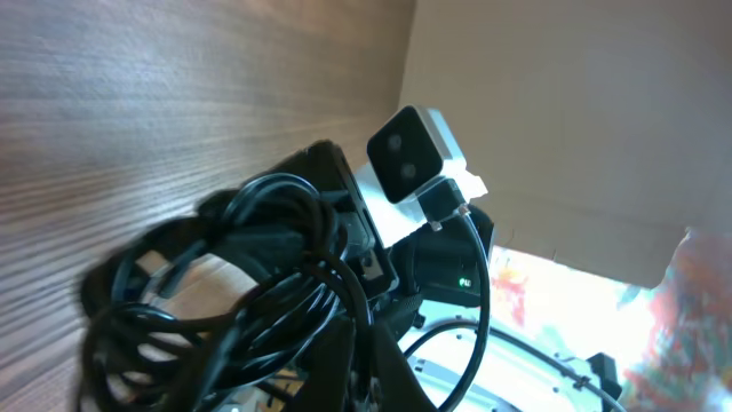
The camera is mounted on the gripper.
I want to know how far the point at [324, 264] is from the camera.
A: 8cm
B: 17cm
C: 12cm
C
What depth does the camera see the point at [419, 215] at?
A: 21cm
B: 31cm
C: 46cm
A
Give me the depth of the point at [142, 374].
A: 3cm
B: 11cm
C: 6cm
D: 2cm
B
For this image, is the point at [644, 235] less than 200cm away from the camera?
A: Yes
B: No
A
